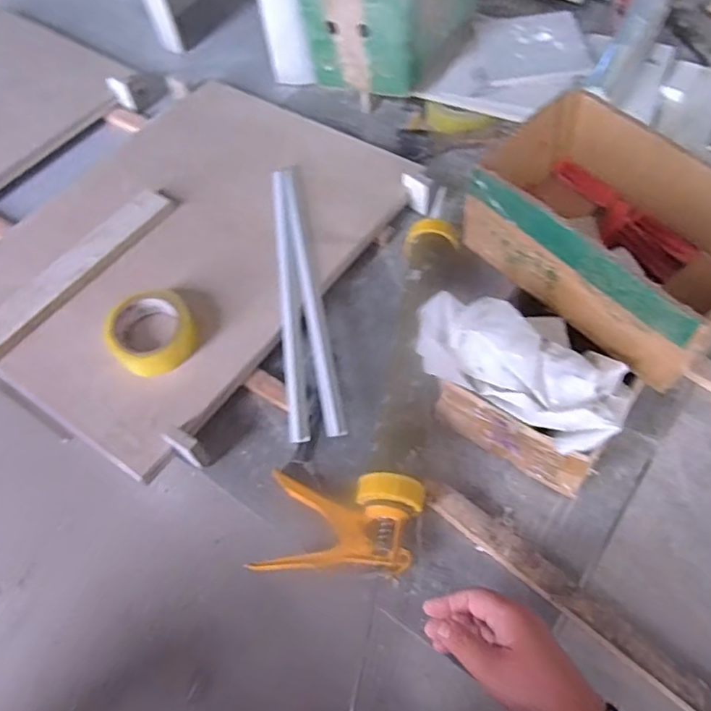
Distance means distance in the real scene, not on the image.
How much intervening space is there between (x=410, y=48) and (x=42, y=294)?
0.582 meters

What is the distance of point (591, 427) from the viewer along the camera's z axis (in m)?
0.461

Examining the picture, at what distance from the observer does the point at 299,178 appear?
2.702 feet

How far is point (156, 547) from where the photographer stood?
144.8cm

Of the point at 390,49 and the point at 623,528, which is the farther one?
the point at 390,49

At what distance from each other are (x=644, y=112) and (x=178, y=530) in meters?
1.340

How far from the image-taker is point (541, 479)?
57.3cm

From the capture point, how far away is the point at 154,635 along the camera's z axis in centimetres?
133.4

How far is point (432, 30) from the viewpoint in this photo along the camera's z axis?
2.835 ft

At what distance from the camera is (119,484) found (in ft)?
5.048

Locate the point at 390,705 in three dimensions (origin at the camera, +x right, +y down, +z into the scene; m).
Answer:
(0.078, 0.791, 1.210)

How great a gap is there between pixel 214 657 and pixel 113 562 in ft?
1.219

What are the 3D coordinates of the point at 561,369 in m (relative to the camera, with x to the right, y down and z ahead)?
(0.178, 0.013, 0.485)

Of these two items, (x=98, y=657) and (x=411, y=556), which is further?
(x=98, y=657)

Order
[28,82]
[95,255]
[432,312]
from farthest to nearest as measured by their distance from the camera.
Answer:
1. [28,82]
2. [95,255]
3. [432,312]

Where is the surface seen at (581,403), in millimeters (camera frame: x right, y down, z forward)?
(192, 42, 473)

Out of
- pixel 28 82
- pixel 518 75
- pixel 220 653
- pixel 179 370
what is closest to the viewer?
pixel 179 370

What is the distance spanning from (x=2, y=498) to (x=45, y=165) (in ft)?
3.346

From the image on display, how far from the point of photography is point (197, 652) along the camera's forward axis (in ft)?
4.248

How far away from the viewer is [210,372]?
66.4 centimetres

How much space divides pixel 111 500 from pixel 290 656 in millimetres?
641

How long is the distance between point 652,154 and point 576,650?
502 mm

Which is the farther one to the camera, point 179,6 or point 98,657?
point 98,657
